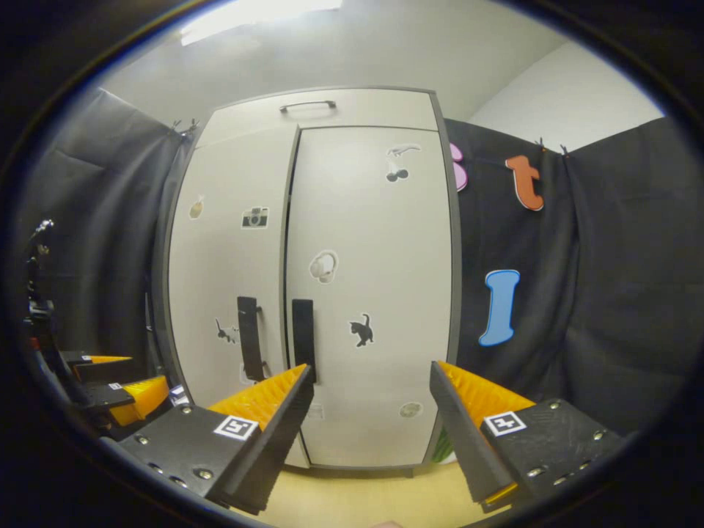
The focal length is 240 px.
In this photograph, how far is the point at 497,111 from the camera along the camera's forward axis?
1227mm

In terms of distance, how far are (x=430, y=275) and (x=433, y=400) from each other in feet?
0.842

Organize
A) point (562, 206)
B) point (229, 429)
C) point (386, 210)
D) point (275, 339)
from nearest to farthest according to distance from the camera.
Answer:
1. point (229, 429)
2. point (275, 339)
3. point (386, 210)
4. point (562, 206)

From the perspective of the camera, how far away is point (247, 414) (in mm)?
81

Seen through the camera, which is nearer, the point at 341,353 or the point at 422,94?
the point at 341,353

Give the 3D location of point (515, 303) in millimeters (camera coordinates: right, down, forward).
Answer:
(589, 162, 690)

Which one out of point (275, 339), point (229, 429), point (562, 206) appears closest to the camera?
point (229, 429)

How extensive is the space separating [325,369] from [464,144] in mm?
920

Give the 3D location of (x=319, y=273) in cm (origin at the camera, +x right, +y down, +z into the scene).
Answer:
(-4.8, 1.6, 34.4)

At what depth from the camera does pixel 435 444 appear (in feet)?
1.082

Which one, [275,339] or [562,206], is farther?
[562,206]

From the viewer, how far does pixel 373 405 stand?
332 millimetres

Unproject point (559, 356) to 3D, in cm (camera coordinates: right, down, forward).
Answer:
(94.0, 47.6, 67.9)

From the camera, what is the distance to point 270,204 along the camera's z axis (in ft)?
1.073

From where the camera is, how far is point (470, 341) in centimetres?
69.7

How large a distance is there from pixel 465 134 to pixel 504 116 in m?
1.073

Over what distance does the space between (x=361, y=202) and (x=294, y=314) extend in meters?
0.216

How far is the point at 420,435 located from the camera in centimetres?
33.0

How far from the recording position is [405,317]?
338 mm

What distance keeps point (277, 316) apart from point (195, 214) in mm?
248

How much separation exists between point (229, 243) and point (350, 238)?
189 mm

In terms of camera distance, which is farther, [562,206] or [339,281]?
[562,206]

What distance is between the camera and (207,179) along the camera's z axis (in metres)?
0.339
